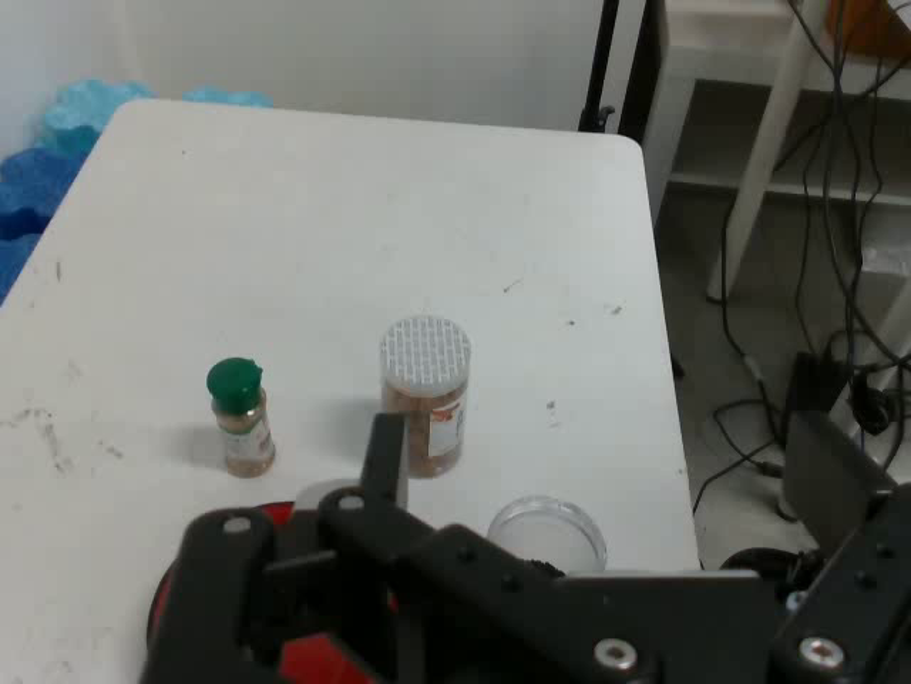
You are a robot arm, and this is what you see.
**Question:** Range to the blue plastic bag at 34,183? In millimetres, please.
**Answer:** 979mm.

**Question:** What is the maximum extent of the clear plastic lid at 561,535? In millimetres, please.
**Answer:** 58mm.

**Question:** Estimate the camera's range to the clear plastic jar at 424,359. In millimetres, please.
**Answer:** 591mm.

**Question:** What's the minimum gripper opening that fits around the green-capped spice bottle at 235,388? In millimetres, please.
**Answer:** 32mm.

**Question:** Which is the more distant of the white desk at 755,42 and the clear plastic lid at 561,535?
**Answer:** The white desk.

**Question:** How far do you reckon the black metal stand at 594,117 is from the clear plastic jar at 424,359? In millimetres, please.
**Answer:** 638mm.

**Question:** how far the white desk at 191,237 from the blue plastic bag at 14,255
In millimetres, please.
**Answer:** 234mm.

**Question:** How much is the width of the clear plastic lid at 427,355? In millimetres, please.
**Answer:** 62mm.

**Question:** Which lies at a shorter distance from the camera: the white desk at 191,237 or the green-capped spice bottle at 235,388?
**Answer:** The green-capped spice bottle.

